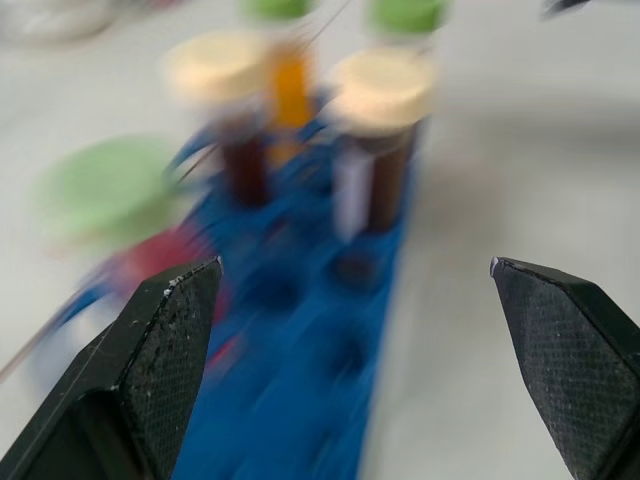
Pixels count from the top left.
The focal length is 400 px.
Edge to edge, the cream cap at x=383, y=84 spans 3.7 centimeters.
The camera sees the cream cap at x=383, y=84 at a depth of 14.7 centimeters.
